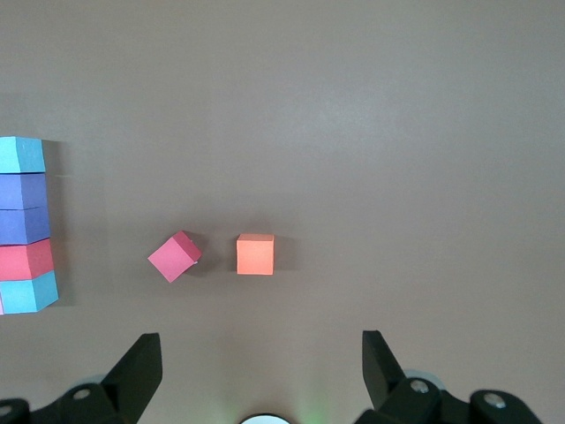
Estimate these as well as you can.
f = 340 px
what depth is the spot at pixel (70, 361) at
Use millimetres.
Seen from the camera, the spot at pixel (70, 361) lies at a depth of 682 millimetres.
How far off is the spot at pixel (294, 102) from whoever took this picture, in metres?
Looking through the camera, the spot at pixel (294, 102) is about 0.605 metres away.
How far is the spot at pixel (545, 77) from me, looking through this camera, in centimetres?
The depth of the spot at pixel (545, 77) is 59.6 centimetres.
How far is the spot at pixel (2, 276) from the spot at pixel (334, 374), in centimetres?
Measured point to point, the spot at pixel (2, 276) and the spot at pixel (334, 374) are 63.3 centimetres apart.
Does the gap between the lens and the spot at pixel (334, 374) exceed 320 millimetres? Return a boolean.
True
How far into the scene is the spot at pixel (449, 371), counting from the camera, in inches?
From where the picture was taken, the spot at pixel (449, 371) is about 26.9 inches away.
